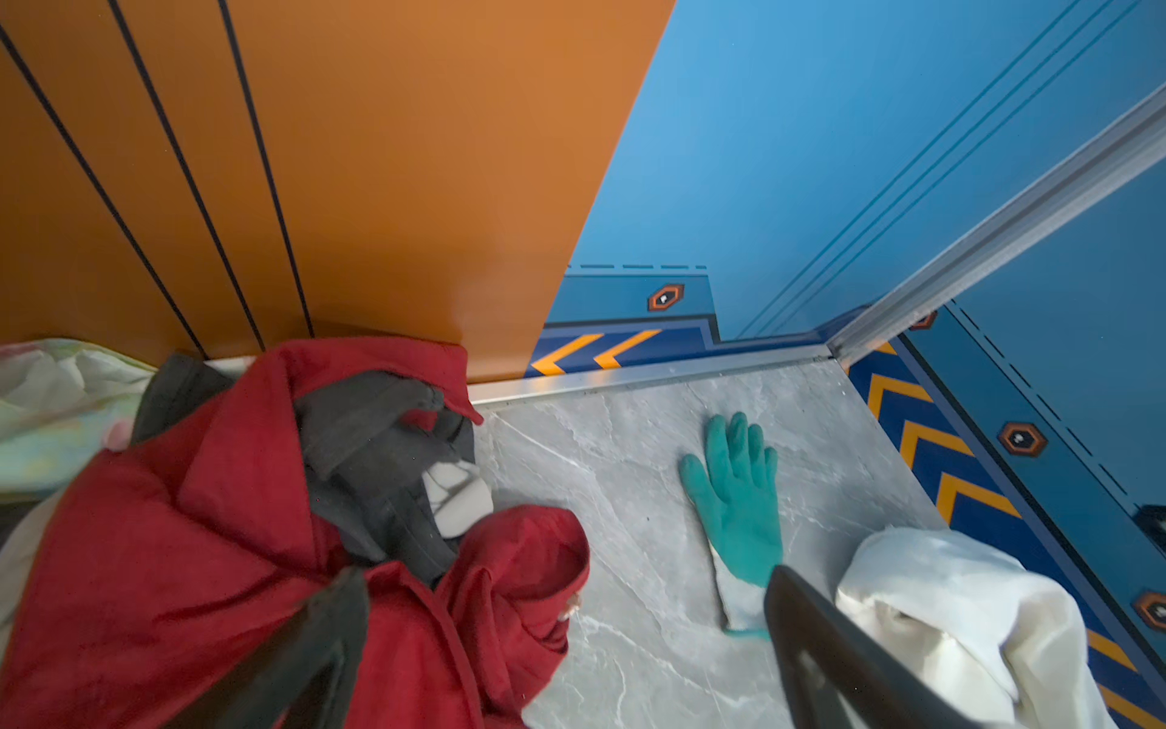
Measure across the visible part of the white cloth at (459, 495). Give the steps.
Real size ≈ 4.6 cm
Endpoints: (430, 504), (488, 487)
Size in the image = √((488 - 430)² + (504 - 487)²) = 60 px
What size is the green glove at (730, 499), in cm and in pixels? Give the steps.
Real size ≈ 16.9 cm
Endpoints: (726, 426), (735, 576)
Size in the image = √((735 - 726)² + (576 - 426)²) = 150 px
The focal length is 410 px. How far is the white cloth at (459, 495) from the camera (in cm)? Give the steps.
Distance = focal length × real size / size in the image = 410 × 4.6 / 60 = 31.4 cm
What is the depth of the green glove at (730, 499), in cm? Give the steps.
Distance = focal length × real size / size in the image = 410 × 16.9 / 150 = 46.2 cm
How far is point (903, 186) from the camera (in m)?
0.421
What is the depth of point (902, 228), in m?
0.489
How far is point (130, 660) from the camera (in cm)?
17.7
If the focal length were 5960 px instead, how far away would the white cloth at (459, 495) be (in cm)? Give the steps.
Distance = focal length × real size / size in the image = 5960 × 4.6 / 60 = 456.9 cm
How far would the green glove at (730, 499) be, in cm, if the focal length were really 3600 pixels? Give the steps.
Distance = focal length × real size / size in the image = 3600 × 16.9 / 150 = 405.6 cm
